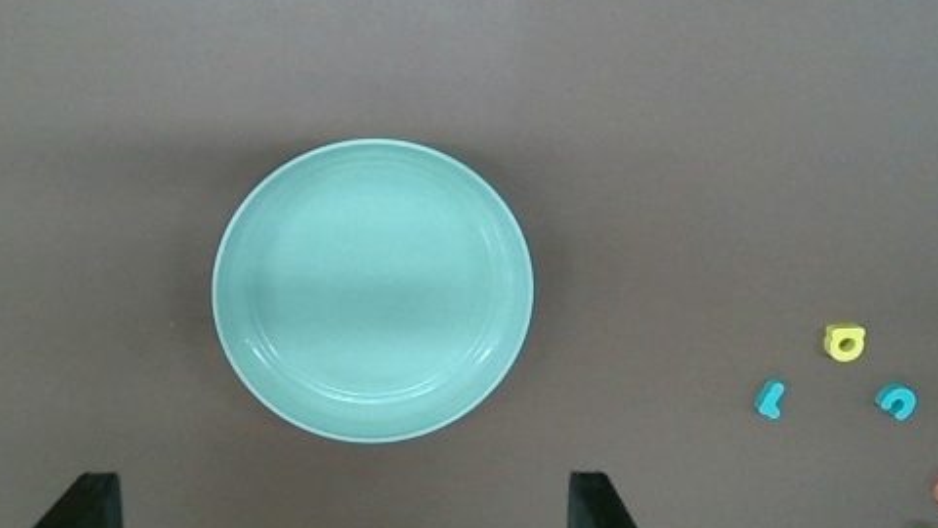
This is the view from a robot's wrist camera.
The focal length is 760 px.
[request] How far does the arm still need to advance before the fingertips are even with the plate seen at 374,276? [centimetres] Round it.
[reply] 32cm
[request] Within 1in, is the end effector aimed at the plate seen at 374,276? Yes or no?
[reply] yes
